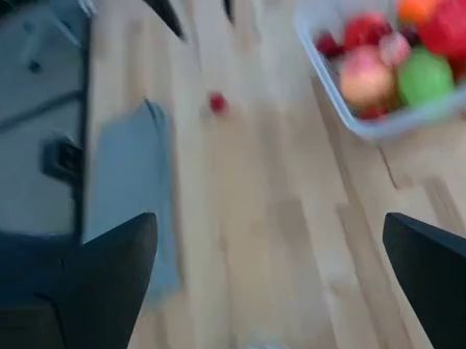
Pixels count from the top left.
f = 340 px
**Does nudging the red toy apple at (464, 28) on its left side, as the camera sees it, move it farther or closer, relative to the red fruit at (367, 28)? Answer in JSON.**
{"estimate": "farther"}

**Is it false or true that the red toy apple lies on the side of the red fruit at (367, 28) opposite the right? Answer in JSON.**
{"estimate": "false"}

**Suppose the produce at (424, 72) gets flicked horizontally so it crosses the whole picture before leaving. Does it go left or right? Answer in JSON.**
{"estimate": "left"}

